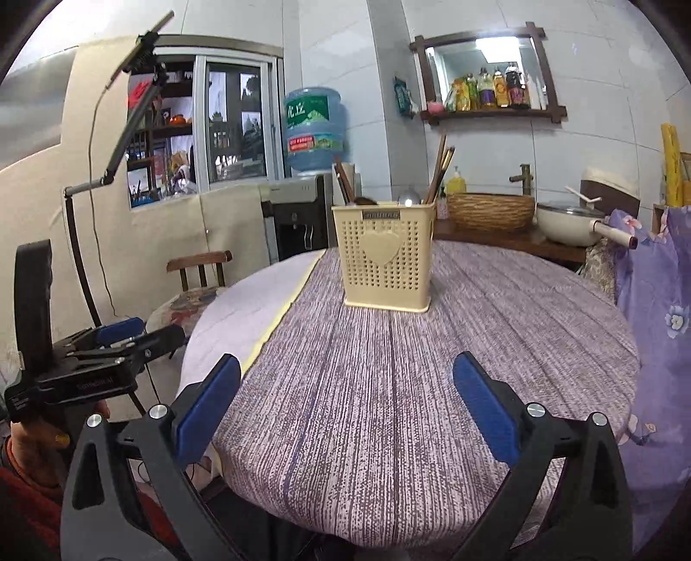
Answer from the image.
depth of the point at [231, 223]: 106.9 centimetres
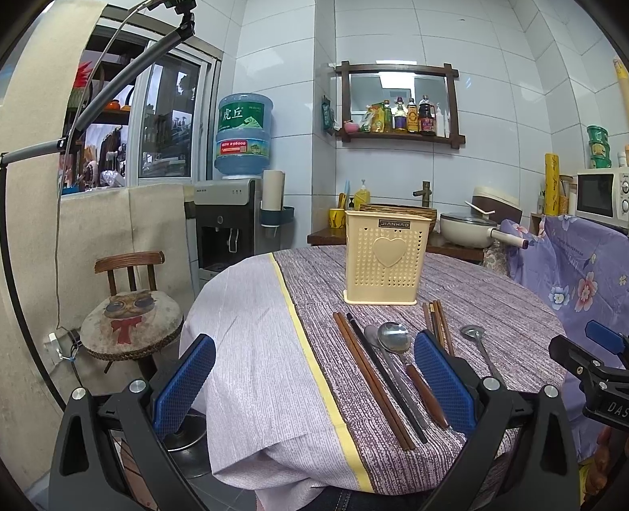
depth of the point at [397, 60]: 113.0 centimetres
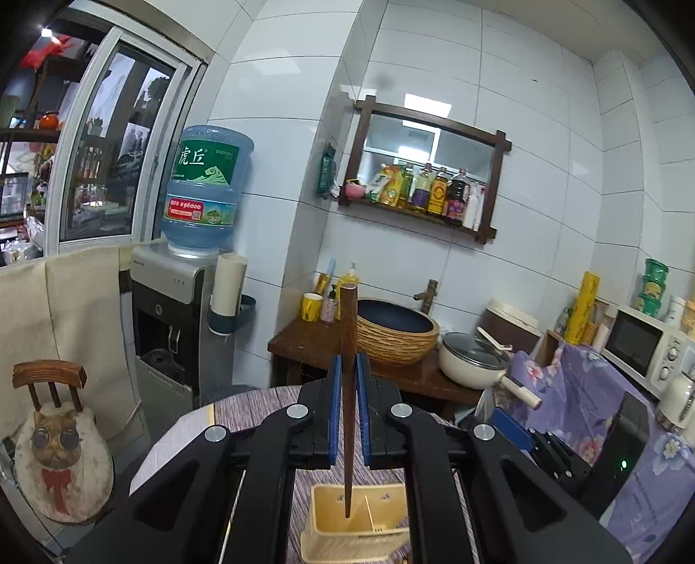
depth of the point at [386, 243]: 120.6 centimetres
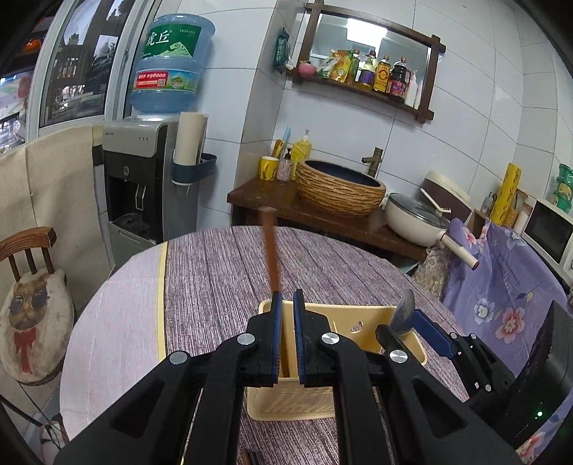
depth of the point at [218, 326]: 30.3 centimetres
